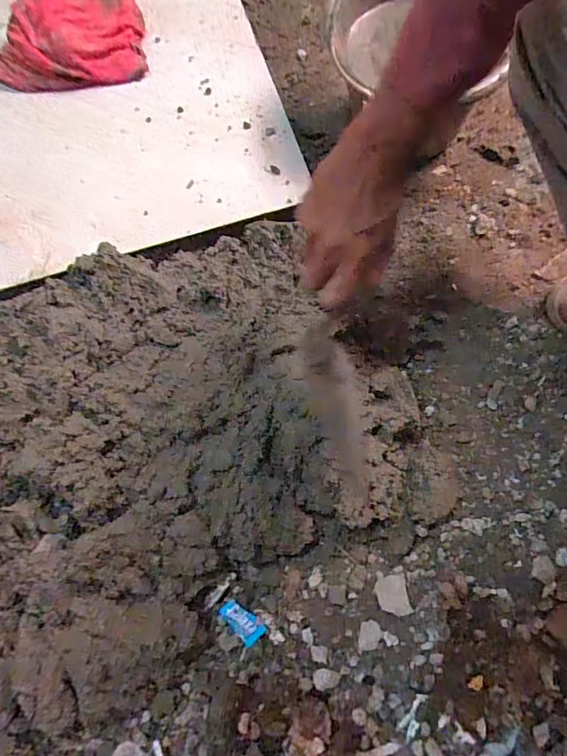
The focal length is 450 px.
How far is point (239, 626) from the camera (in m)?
0.459
